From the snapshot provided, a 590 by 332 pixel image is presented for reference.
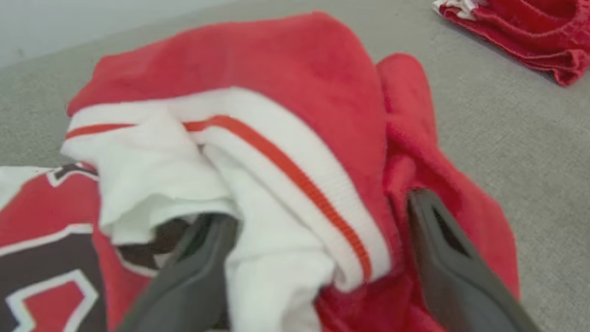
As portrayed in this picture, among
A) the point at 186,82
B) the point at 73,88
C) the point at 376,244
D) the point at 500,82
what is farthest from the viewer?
the point at 500,82

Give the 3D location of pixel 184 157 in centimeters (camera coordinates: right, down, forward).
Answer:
(-2.8, -0.2, 10.8)

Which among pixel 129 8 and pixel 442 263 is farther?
pixel 129 8

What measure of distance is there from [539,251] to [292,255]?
16.7cm

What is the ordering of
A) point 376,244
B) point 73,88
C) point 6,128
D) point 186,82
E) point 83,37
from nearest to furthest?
point 376,244, point 186,82, point 6,128, point 73,88, point 83,37

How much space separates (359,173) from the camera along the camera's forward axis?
97 millimetres

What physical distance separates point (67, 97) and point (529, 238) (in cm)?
26.7

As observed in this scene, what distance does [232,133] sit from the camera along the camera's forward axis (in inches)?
3.98

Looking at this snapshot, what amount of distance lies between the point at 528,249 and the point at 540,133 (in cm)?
10.5

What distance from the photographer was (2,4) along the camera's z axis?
1.379 ft

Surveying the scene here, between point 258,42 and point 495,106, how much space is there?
0.743ft

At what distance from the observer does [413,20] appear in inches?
14.53

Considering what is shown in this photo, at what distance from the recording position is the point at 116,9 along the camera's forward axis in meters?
0.50

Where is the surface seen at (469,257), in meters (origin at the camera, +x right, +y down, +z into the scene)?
(0.034, 0.018, 0.080)

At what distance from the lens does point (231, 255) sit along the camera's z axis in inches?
3.53

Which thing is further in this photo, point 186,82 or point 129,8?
point 129,8

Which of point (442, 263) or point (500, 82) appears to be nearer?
point (442, 263)

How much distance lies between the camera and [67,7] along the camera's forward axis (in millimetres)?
462

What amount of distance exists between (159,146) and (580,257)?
20.8 centimetres

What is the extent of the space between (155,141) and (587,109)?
323 millimetres

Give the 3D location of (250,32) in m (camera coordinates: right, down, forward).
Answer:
(-0.012, -0.037, 0.116)

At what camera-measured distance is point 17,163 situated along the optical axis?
204mm

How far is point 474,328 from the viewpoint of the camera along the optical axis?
6.8cm
